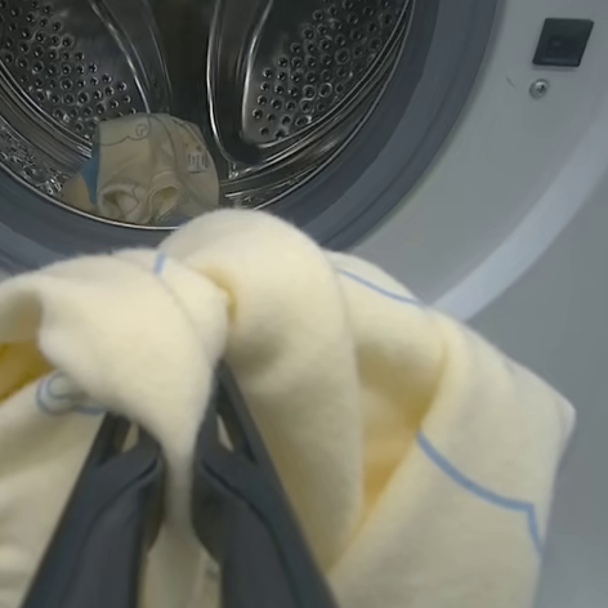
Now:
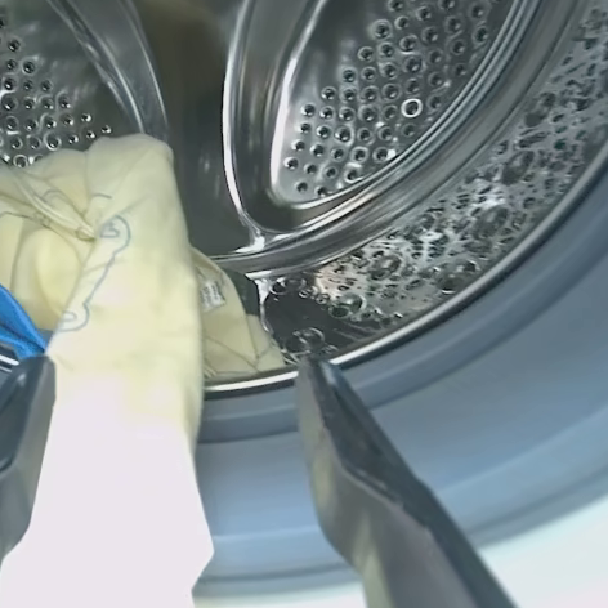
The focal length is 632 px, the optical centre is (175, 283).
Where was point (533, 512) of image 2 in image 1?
[346, 231]
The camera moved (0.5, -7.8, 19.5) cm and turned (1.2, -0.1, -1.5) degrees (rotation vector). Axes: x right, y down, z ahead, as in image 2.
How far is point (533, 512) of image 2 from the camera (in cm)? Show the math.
In image 1: (346, 231)
Lens distortion: small
Without the rotation = (346, 231) rotated by (-1.2, 0.1, 1.5) degrees = (348, 249)
Shift in y = 249 - 512 = -263 px
Pixels from centre = 249 - 283 = -34 px
Depth = (focal length * move down - pixels from centre * move ahead) / shift = (632 * (-7.8) - (-34) * 19.5) / (-263) = (-4929.6 - (-663)) / (-263) = -4266.6 / (-263) = 16.2 cm
